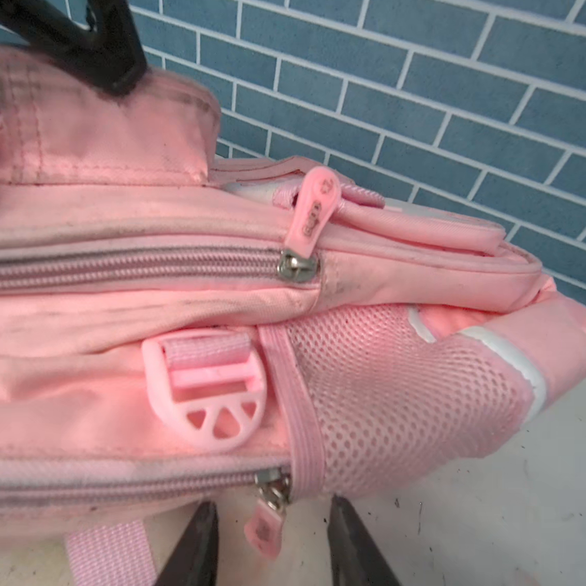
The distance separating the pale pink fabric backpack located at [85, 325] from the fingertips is 7.0 centimetres.
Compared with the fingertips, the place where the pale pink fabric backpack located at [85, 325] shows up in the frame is higher.
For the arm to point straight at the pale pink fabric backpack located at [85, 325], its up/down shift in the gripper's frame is 4.1 centimetres up.
